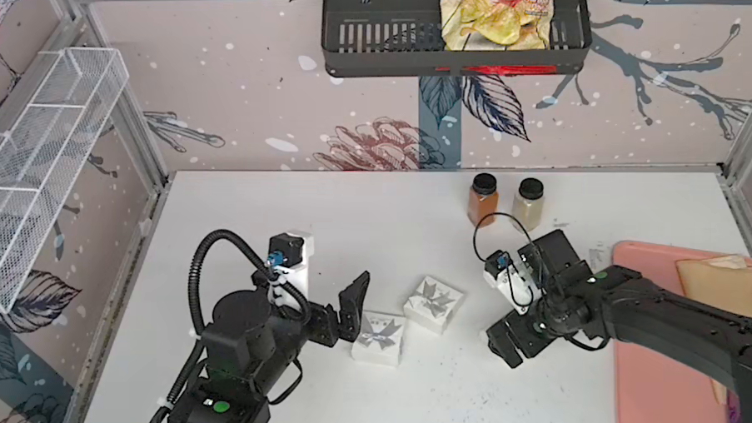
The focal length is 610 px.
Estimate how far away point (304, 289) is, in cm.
68.9
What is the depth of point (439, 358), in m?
0.969
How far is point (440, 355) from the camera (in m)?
0.970
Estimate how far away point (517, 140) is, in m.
1.225
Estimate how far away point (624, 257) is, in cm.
109.0
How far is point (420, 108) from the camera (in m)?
1.167
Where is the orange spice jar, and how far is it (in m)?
(483, 194), 1.081 m
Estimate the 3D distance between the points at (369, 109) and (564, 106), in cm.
37.4
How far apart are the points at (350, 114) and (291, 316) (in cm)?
57.7
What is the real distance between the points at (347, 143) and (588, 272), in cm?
62.9
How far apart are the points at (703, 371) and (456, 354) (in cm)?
46.0
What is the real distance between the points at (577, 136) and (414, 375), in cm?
59.1
